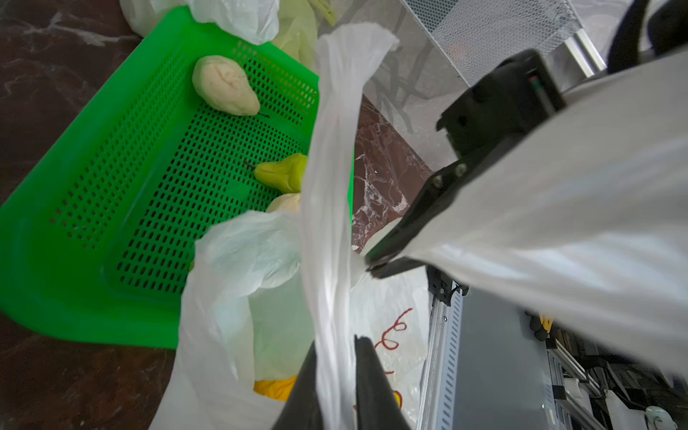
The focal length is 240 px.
To aim the arm at the cream pear at (225, 85), jog it 16 cm left and 9 cm up.
Measured from the fingertips, the green pear at (285, 173) is 28 cm away.
From the fingertips, the distance to the green basket at (93, 223) comes to 26 cm.
